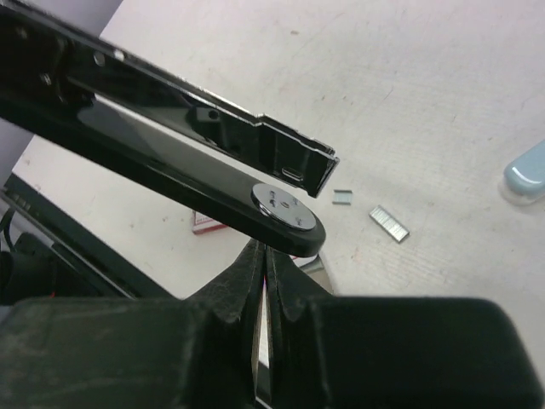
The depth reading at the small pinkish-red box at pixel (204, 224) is 36cm.
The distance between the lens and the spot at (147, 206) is 42cm.
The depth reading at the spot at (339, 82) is 37cm.
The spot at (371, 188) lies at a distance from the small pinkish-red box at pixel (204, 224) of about 18cm.
